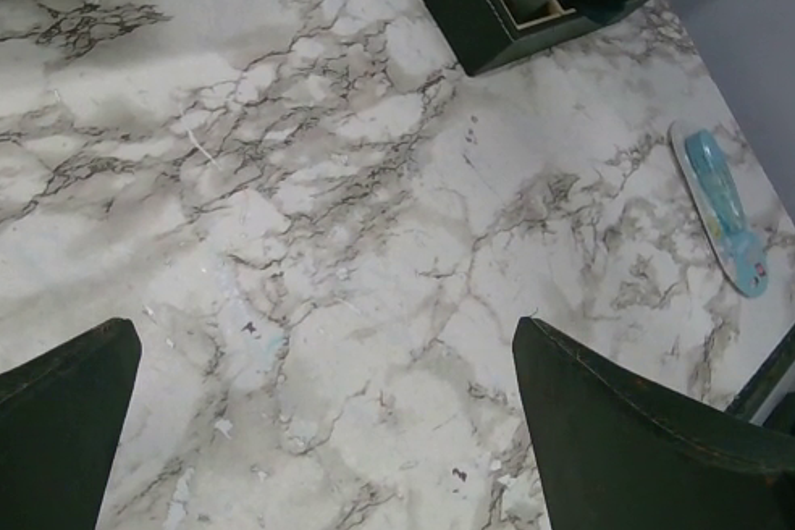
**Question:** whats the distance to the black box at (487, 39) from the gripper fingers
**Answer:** That's about 32.9 centimeters.

